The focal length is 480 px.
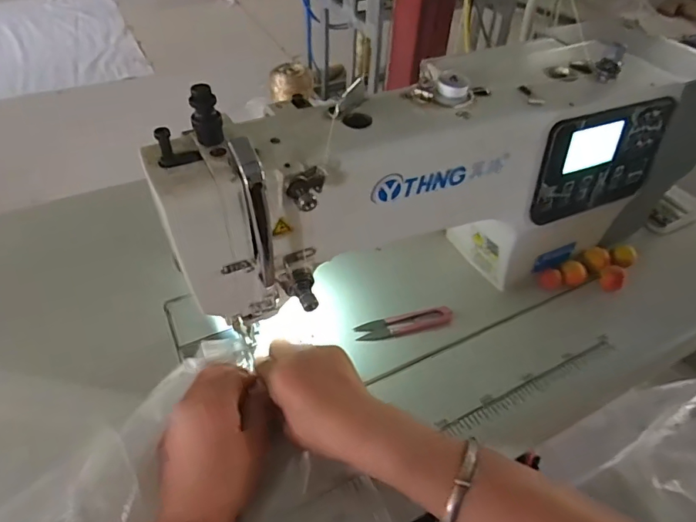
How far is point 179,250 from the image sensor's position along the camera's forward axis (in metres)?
0.319

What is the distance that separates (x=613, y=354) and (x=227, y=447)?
0.380 metres

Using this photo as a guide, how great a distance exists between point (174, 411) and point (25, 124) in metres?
1.410

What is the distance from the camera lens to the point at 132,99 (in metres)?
2.145

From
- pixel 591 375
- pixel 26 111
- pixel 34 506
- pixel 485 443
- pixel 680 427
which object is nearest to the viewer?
pixel 34 506

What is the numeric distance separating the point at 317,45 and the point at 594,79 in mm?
1696

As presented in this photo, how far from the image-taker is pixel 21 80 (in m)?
2.159

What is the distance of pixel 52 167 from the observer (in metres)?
1.481

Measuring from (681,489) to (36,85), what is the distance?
2588mm

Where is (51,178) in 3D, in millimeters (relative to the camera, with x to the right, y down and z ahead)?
(-890, -249, 1481)

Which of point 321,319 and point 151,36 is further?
point 151,36

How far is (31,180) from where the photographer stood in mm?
1450

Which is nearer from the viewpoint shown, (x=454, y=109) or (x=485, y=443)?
(x=454, y=109)

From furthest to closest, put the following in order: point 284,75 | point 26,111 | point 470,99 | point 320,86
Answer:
point 320,86 > point 284,75 > point 26,111 > point 470,99

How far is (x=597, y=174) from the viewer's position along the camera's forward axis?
440 millimetres

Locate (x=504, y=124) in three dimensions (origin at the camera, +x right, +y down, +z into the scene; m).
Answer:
(0.126, -0.109, 0.382)

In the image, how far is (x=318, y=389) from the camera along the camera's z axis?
374mm

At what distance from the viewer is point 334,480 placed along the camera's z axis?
1.291 feet

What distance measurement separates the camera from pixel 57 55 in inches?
91.03

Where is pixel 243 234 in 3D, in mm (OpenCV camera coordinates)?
(-70, -18, 329)

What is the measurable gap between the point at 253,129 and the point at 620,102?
0.323m

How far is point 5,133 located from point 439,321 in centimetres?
143.3

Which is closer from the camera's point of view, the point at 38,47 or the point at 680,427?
the point at 680,427
